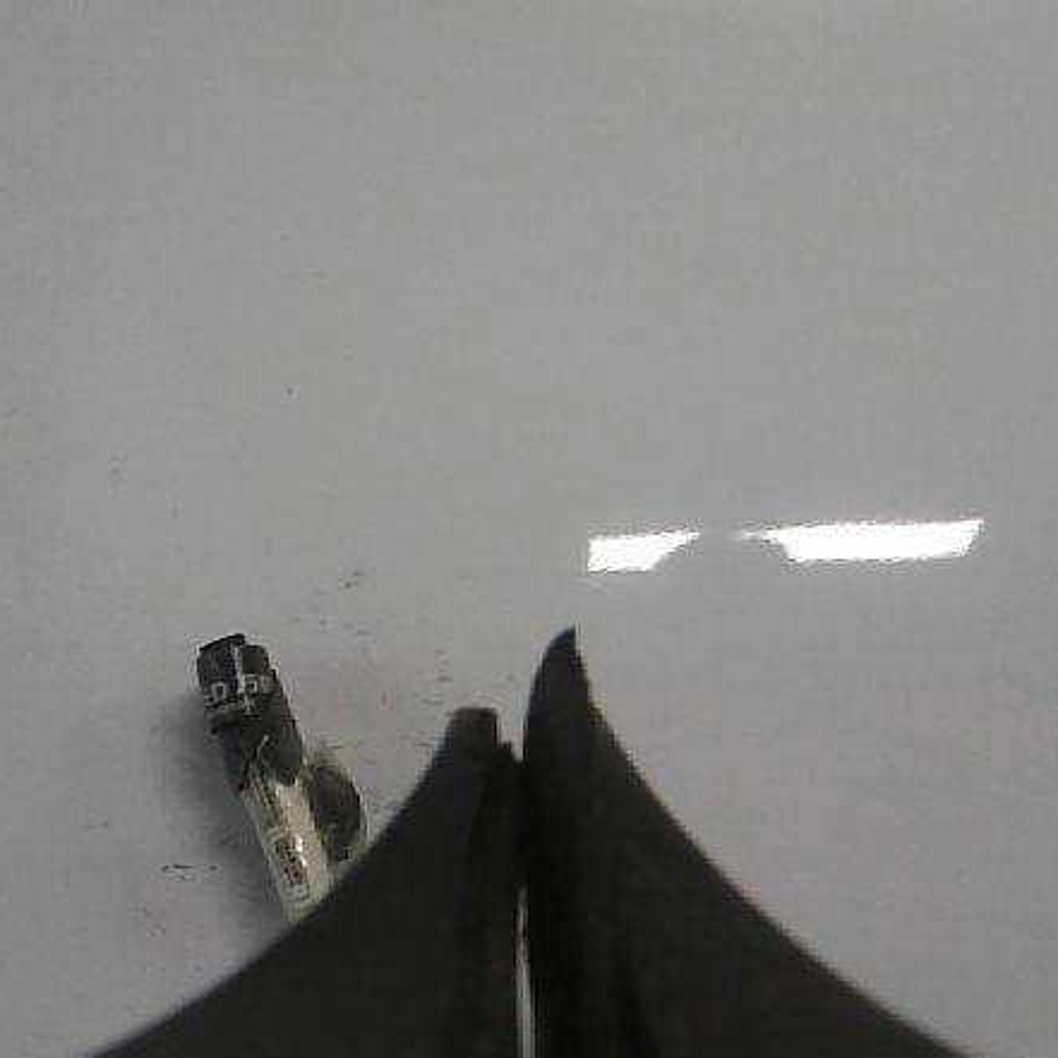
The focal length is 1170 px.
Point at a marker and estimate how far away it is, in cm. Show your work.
Position in the image: (255, 771)
Endpoints: (236, 788), (332, 749)
Size in pixels = sqrt((332 - 236)^2 + (788 - 749)^2) = 104 px
Actual size ≈ 3.1 cm
Depth = focal length * actual size / size in pixels = 1170 * 3.1 / 104 = 34.9 cm
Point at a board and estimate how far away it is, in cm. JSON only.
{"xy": [843, 286], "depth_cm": 36.9}
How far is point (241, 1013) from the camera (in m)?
0.066
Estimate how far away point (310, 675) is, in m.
0.349
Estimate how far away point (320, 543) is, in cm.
35.6
